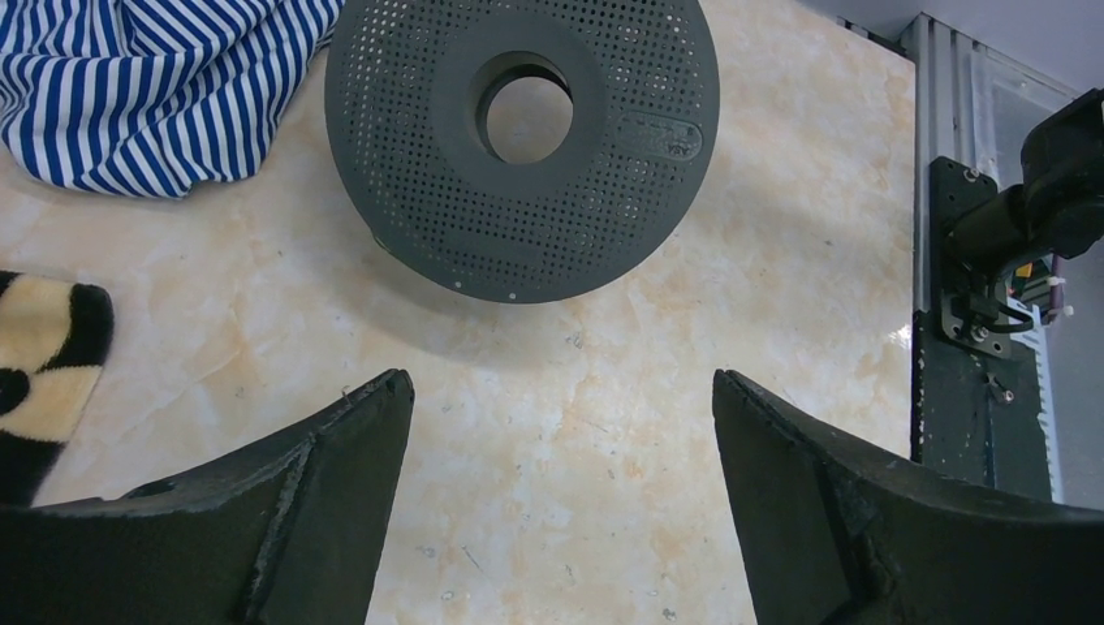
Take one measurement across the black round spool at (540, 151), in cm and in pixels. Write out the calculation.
Physical size ≈ 19.2 cm
Endpoints: (333, 151), (711, 151)
Size in the image = 711 − 333 = 378 px
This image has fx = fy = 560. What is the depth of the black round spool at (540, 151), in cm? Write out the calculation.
Distance = focal length × physical size / size in the image = 560 × 19.2 / 378 = 28.4 cm
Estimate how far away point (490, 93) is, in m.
0.30
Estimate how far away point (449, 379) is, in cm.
34.2
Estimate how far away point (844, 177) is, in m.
0.50
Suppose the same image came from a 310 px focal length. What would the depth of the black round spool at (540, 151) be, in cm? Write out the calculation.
Distance = focal length × physical size / size in the image = 310 × 19.2 / 378 = 15.7 cm
